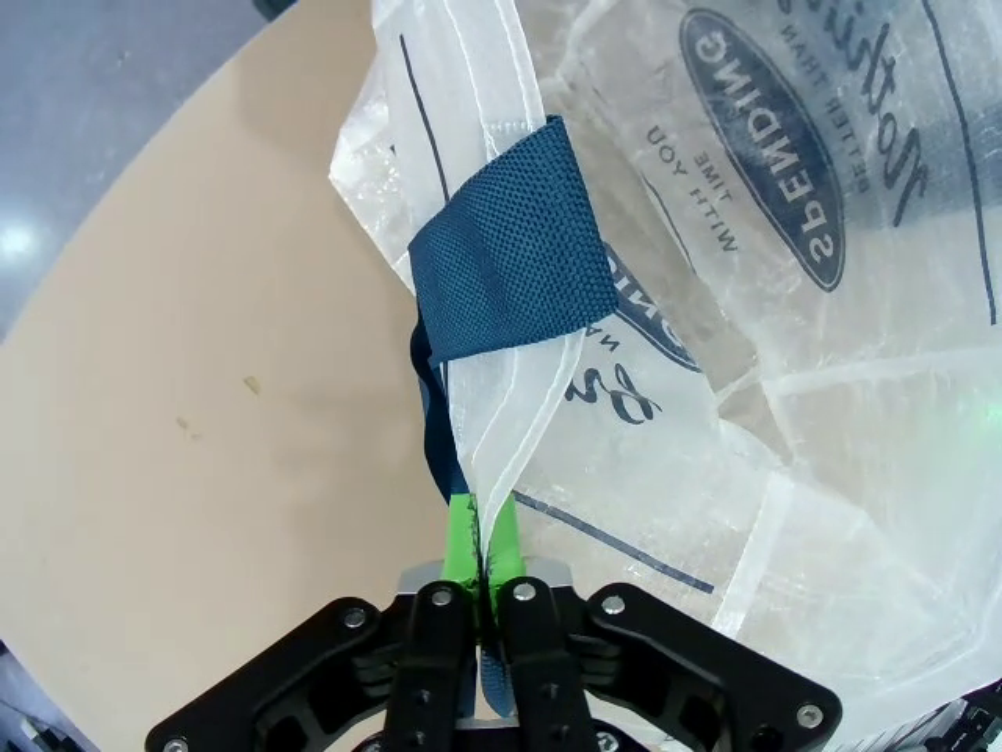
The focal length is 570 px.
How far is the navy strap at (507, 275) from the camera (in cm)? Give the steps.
True span ~ 3.7 cm
Opposite edges: (476, 174), (528, 343)
Span in pixels = sqrt((528 - 476)**2 + (343 - 174)**2) = 177 px
Depth = focal length * true span / span in pixels = 570 * 3.7 / 177 = 11.9 cm
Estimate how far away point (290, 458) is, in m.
0.33
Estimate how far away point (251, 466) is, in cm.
33.3
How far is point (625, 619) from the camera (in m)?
0.10
